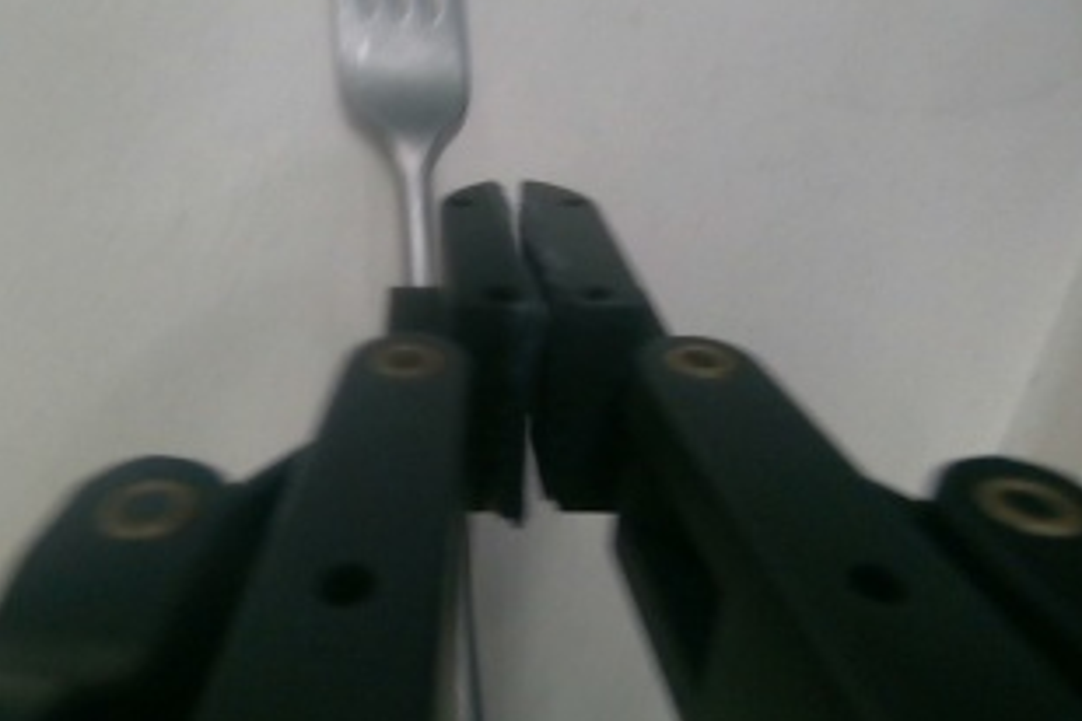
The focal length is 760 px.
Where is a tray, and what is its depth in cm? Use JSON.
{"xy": [803, 162], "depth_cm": 15.0}
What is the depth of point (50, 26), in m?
0.126
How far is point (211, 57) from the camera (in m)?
0.130
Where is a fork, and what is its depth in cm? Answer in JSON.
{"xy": [404, 26], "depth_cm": 13.8}
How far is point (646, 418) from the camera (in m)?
0.077
